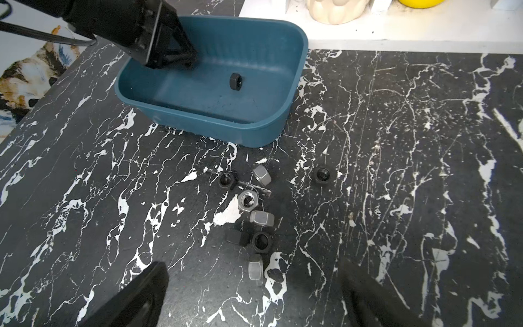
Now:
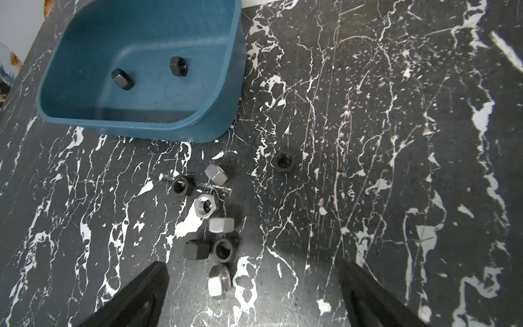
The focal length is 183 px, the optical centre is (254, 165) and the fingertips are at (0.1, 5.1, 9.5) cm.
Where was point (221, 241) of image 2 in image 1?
[260, 233]
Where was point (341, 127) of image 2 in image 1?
[371, 157]
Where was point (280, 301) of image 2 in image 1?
[308, 297]
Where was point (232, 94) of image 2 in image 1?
[287, 113]
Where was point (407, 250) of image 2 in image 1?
[424, 268]
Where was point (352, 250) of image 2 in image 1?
[376, 261]
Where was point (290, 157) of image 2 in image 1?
[328, 172]
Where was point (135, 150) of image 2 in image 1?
[183, 142]
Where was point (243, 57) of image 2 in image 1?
[297, 86]
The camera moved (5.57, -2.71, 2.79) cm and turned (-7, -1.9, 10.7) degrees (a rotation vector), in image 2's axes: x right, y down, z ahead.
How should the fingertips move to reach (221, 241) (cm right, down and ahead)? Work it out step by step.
Same point in image 1: (260, 233)
Lens distortion: small
Corrected for the turn = (260, 233) rotated by (7, 1.9, -10.7) degrees = (276, 206)
Disparity in x = 276 - 221 = 55 px
Pixels from centre = 276 - 254 = 22 px
Depth = (focal length * move right - pixels from centre * move ahead) / disparity = (183 * 5.57 - 22 * 2.79) / 55 = (1019.31 - 61.38) / 55 = 957.93 / 55 = 17.4 cm
Right of the camera ~ -3.1 cm
Down from the camera ~ 6.7 cm
Offset = (right, down, depth) - fingertips = (-3.1, 6.7, 17.4) - (0.1, 5.1, 9.5) = (-3.2, 1.6, 7.9) cm
Is that point where the fingertips would close? no
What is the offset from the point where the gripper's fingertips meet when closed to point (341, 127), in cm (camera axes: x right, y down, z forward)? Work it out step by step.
Same point in image 1: (371, 157)
Lens distortion: small
Corrected for the turn = (371, 157) rotated by (7, 1.9, -10.7) degrees = (376, 111)
Disparity in x = 376 - 341 = 35 px
Pixels from centre = 376 - 254 = 122 px
Depth = (focal length * move right - pixels from centre * move ahead) / disparity = (183 * 5.57 - 122 * 2.79) / 35 = (1019.31 - 340.38) / 35 = 678.93 / 35 = 19.4 cm
Right of the camera ~ 9.3 cm
Down from the camera ~ -3.8 cm
Offset = (right, down, depth) - fingertips = (9.3, -3.8, 19.4) - (0.1, 5.1, 9.5) = (9.2, -8.9, 9.9) cm
Is that point where the fingertips would close? no
